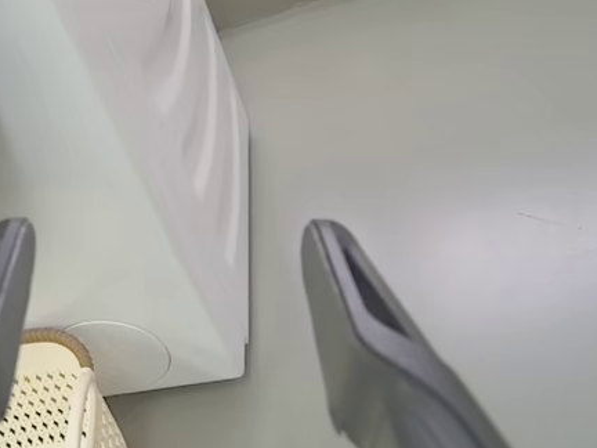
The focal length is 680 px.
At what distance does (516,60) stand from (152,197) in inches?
23.21

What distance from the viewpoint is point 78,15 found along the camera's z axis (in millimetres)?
393

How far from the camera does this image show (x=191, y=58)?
2.148 feet

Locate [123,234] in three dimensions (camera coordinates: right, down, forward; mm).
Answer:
(-129, 9, 494)

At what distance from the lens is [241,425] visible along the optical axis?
62.3 cm

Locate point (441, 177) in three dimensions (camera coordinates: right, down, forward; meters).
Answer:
(0.149, -0.052, 0.784)

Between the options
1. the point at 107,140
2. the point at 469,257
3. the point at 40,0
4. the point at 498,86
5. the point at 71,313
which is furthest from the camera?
the point at 498,86

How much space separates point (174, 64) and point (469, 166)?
356 millimetres

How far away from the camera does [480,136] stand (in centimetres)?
81.2

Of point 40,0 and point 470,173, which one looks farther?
point 470,173

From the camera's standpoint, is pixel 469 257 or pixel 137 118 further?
pixel 469 257

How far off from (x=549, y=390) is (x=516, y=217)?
7.30 inches

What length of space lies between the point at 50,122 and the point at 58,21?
7.6 cm

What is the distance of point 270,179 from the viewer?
86.3 cm

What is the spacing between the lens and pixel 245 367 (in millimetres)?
662

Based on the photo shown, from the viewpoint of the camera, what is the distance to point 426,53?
958 millimetres

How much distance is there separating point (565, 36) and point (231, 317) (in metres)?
0.573

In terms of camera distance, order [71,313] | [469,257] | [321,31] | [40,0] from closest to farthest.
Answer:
[40,0], [71,313], [469,257], [321,31]

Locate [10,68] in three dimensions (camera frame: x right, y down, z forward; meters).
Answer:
(-0.178, -0.095, 0.391)

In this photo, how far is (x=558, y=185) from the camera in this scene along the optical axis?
0.732 m

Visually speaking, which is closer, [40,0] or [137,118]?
[40,0]

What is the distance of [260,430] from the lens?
0.615 metres

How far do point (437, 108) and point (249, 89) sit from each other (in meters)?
0.293
